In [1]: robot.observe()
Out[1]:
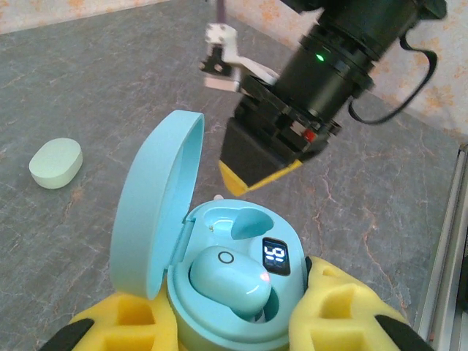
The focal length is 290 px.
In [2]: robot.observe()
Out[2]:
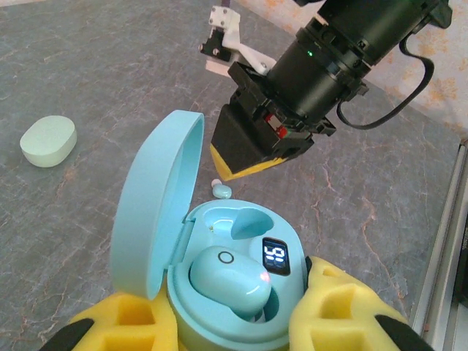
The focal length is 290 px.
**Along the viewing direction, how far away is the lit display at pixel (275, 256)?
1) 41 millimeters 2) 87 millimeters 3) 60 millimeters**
2

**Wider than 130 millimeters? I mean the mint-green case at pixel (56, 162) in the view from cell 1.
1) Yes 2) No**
2

